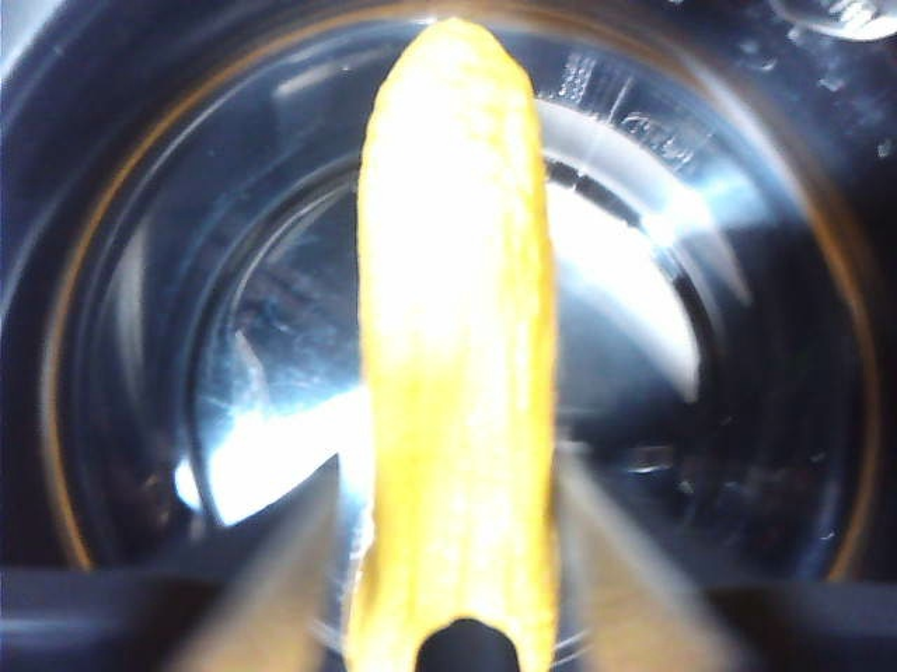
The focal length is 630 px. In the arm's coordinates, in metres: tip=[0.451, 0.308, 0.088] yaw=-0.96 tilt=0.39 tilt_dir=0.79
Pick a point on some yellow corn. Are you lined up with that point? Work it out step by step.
Yellow corn: pixel (456, 322)
Where the gripper would land: (459, 455)
Error right in the picture ≈ 0.001 m
Error up in the picture ≈ 0.027 m
Picture right, in the arm's axes = (cos(yaw), sin(yaw)) = (cos(-0.96), sin(-0.96)) = (0.574, -0.819)
Picture up, in the arm's axes = (-sin(yaw), cos(yaw)) = (0.819, 0.574)
Move = error right * picture right + error up * picture up = 0.001 * (0.574, -0.819) + 0.027 * (0.819, 0.574) = (0.023, 0.015) m
Goal = tip + move = (0.451, 0.308) + (0.023, 0.015) = (0.474, 0.323) m
Distance to move = sqrt(0.023^2 + 0.015^2) = 0.027 m
Lined up (within 0.02 m)? 0.027 >= 0.02, so no
